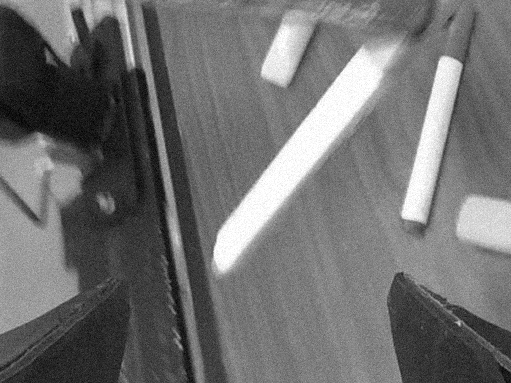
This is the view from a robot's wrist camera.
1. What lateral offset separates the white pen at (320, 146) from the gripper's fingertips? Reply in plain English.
Just about 0.017 metres to the right.
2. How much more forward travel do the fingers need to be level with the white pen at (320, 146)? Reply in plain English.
Estimated 0.030 metres.
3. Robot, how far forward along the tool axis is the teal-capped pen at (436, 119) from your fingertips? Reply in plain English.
The teal-capped pen at (436, 119): 0.137 metres.
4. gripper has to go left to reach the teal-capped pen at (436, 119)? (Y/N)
N
